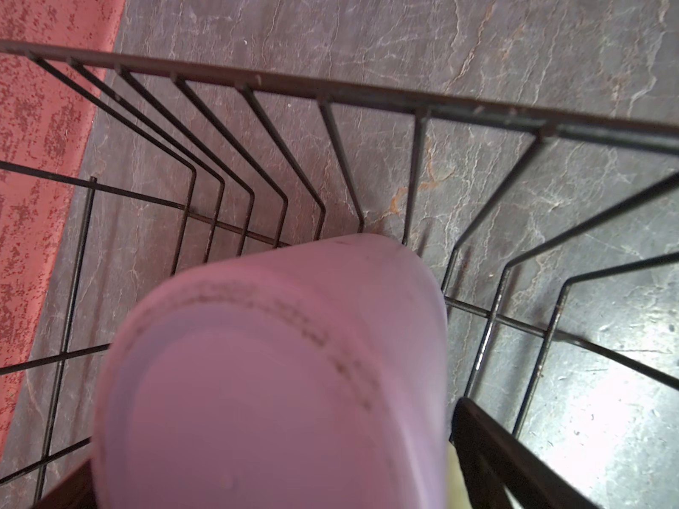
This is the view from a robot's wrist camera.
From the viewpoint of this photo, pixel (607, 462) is 162 mm away.
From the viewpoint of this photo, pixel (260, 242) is 209 mm away.
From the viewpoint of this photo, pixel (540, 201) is 168 mm away.
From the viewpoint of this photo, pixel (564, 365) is 166 mm away.
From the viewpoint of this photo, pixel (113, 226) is 248 mm away.
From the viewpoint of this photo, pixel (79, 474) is 59 mm away.
